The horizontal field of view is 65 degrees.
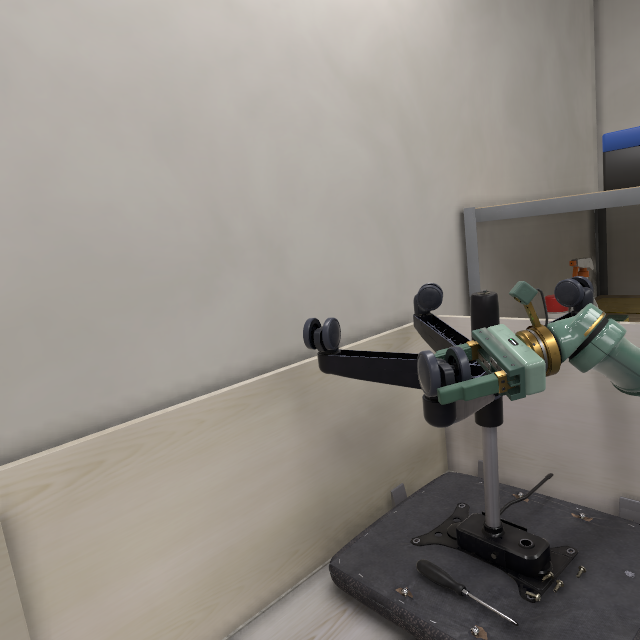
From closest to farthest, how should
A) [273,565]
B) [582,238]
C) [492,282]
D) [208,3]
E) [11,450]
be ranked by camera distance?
[11,450] → [208,3] → [273,565] → [492,282] → [582,238]

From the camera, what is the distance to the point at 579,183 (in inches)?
87.34

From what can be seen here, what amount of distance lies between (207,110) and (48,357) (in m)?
0.514

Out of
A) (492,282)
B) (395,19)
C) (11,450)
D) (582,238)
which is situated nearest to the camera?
(11,450)

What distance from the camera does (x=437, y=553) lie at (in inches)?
40.22

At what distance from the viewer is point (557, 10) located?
198.4 cm

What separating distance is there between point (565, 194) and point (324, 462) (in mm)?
1664

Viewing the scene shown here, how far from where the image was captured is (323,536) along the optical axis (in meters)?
1.115

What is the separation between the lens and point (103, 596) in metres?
0.780

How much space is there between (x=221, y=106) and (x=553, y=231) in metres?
1.580

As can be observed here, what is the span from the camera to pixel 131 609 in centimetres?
81.2

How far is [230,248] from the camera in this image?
0.969 metres

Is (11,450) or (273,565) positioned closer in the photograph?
(11,450)

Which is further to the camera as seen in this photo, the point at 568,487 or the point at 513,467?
the point at 513,467

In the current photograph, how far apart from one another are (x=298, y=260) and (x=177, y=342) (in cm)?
33.1

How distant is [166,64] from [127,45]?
0.225 feet

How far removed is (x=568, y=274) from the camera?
2.170 meters

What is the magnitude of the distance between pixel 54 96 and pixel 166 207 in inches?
8.91

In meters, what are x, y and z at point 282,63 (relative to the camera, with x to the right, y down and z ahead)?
(-0.078, -0.532, 1.040)

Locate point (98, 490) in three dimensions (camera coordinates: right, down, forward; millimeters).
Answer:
(-339, 261, 768)

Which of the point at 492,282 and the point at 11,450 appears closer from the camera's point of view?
the point at 11,450

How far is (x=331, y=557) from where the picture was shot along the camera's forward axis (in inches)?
44.72

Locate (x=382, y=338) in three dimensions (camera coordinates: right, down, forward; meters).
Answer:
(0.154, 0.045, 1.233)
